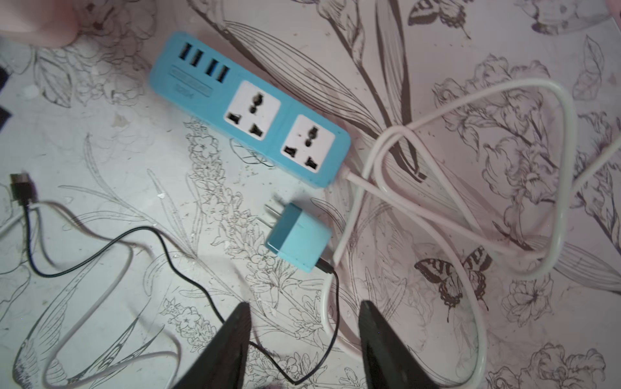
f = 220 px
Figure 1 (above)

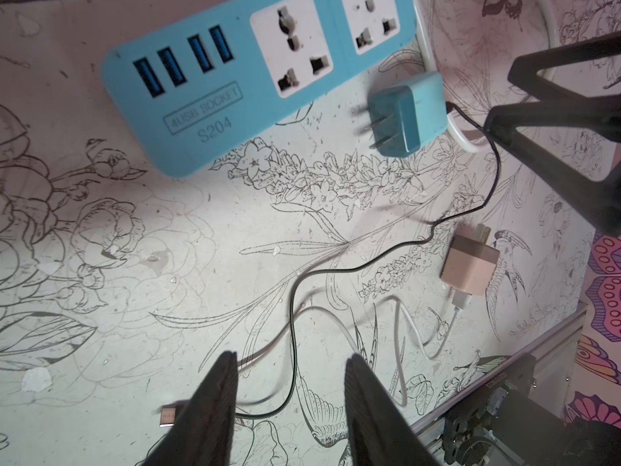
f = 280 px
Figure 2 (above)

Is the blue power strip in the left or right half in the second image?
left
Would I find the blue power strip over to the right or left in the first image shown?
left
